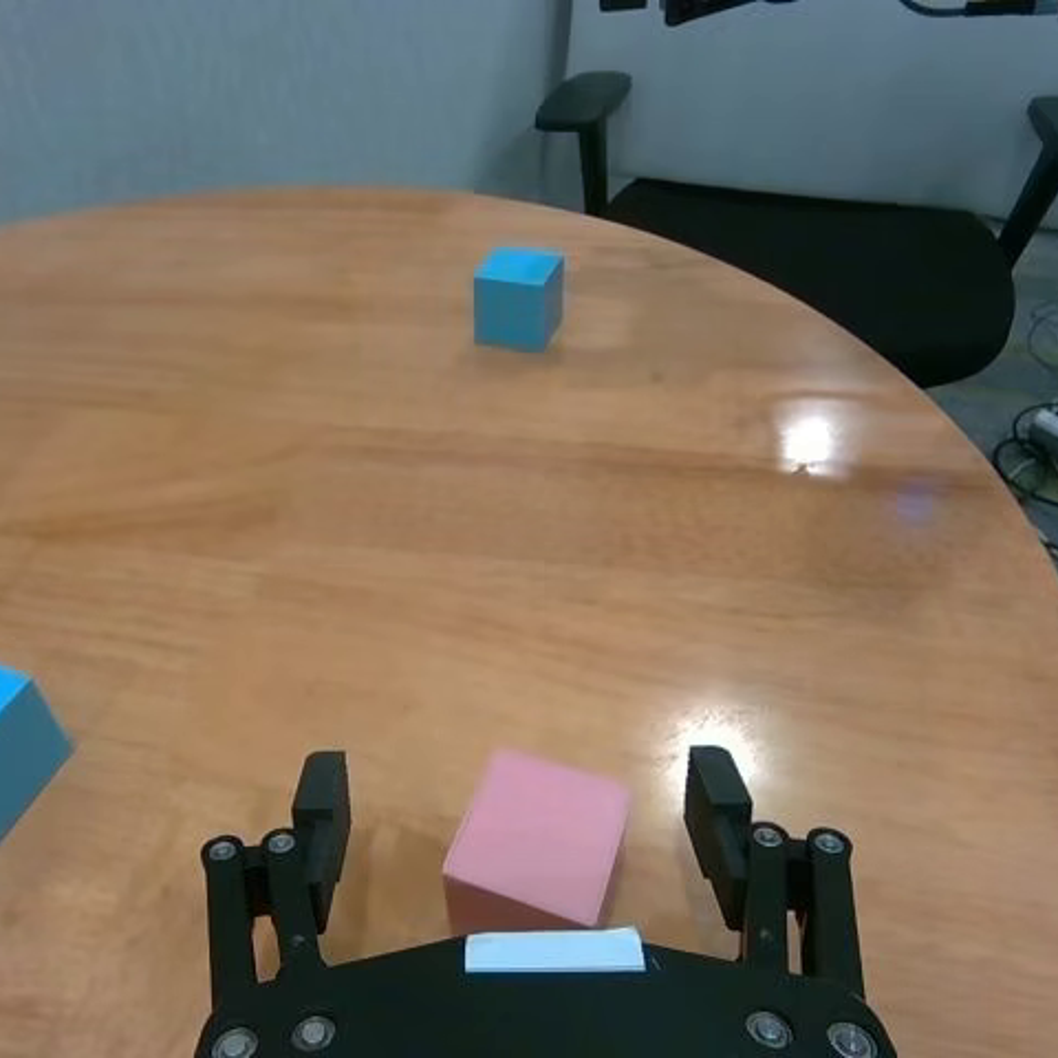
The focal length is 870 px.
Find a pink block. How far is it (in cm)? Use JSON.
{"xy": [534, 836], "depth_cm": 16.6}
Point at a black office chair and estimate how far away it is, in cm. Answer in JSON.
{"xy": [832, 256], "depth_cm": 112.1}
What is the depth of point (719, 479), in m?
0.29
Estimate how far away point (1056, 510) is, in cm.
138.0
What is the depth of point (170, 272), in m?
0.43
